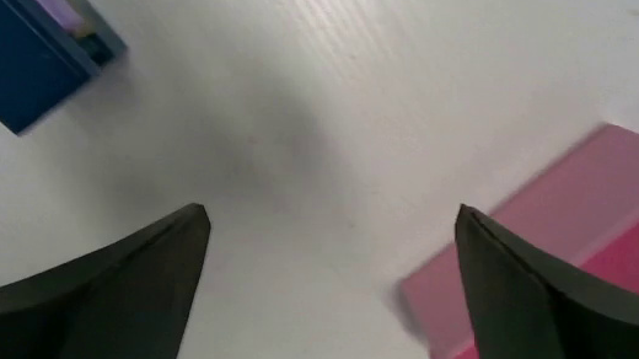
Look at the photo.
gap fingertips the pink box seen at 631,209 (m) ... 0.172
